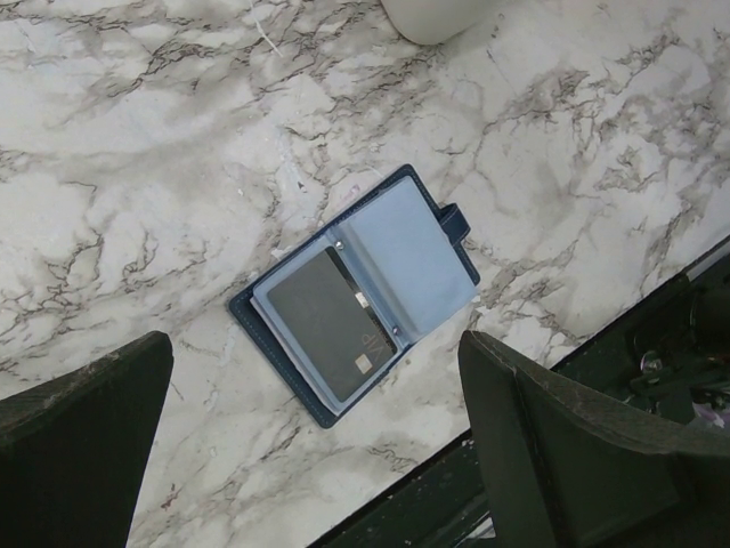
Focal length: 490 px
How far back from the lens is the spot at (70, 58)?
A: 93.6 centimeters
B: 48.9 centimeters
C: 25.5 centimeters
C: 25.5 centimeters
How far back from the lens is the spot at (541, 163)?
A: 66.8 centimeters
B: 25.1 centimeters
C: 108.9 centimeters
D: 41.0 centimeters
D: 41.0 centimeters
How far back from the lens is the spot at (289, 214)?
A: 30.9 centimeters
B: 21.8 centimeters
A: 30.9 centimeters
